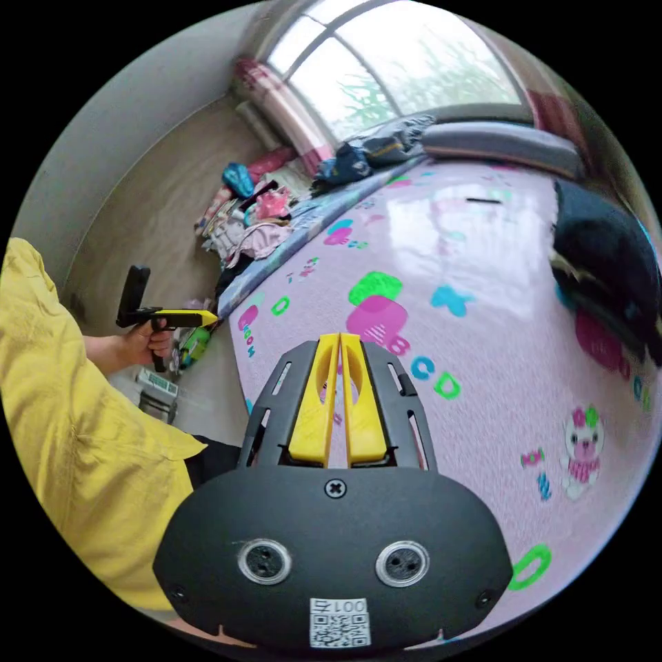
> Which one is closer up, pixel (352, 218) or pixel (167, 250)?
pixel (352, 218)
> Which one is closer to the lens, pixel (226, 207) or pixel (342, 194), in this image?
pixel (342, 194)
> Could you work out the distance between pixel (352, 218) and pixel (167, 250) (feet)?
~12.0 feet
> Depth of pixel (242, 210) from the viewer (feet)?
~7.5 feet
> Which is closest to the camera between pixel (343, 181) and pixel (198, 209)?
pixel (343, 181)
